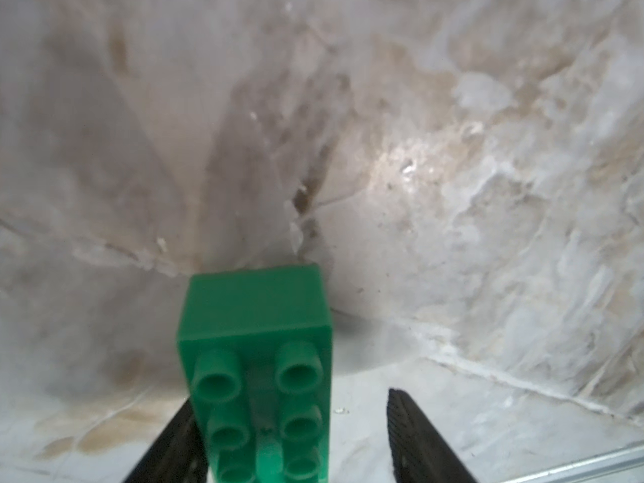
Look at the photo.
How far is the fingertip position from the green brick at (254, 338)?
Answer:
approx. 4 cm
